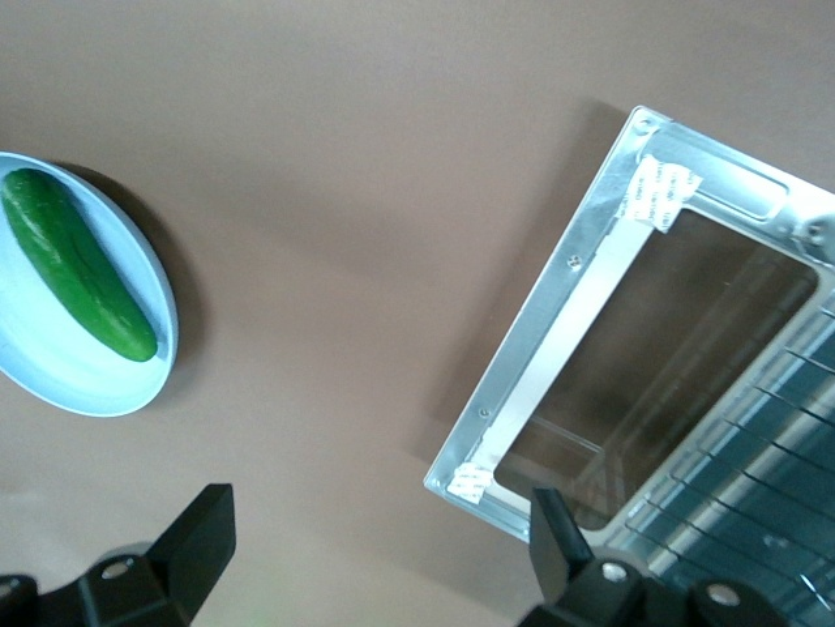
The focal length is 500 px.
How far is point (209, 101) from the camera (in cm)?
33.2
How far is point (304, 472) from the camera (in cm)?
45.2
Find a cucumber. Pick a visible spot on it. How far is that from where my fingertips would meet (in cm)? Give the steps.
Where the fingertips would meet: at (391, 487), depth ~ 15.5 cm
Cucumber: at (78, 268), depth ~ 37.3 cm
Ahead = object depth - fingertip depth = 37.3 - 15.5 = 21.8 cm
Right of the fingertips ~ -24.8 cm
Down from the fingertips ~ -8.8 cm
Distance = sqrt(ahead**2 + right**2 + down**2) = sqrt(21.8**2 + (-24.8)**2 + (-8.8)**2) = 34.2 cm
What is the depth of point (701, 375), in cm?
33.4
